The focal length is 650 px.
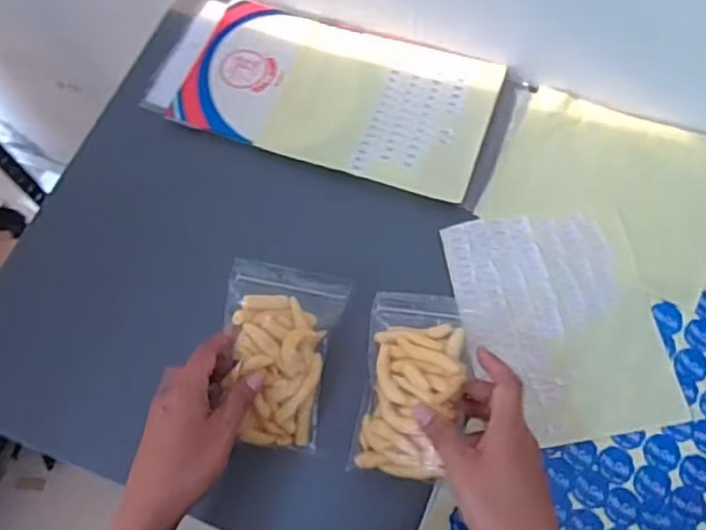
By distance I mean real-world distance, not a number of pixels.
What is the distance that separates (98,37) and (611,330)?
3.294 ft

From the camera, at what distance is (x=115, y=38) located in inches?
46.26

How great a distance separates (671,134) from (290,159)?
1.208 feet

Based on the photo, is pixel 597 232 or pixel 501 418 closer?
pixel 501 418

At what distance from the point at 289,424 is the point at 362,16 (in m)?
0.424

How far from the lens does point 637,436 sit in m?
0.530

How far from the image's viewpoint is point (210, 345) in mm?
499

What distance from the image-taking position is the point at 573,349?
560 mm

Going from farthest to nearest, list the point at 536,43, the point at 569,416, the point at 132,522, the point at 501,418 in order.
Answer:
the point at 536,43 → the point at 569,416 → the point at 501,418 → the point at 132,522

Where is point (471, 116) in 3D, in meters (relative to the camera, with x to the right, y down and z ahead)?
(0.116, -0.145, 0.642)

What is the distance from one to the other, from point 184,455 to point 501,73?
46.8 centimetres

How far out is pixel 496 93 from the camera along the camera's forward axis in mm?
648

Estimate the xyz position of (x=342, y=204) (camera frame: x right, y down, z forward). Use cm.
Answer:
(-1.0, -5.9, 63.6)

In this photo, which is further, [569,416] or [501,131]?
[501,131]

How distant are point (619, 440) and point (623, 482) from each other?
3.2cm

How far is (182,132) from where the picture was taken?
65.0 centimetres

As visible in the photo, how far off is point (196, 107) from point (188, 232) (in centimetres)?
12.9

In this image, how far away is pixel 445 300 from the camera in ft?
1.928

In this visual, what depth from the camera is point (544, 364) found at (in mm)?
554

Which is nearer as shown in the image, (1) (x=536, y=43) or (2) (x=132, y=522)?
(2) (x=132, y=522)

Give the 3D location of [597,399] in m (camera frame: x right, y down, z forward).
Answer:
(0.203, 0.111, 0.542)

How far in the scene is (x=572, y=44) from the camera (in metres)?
0.655

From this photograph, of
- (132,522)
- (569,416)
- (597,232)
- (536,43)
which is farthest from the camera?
(536,43)
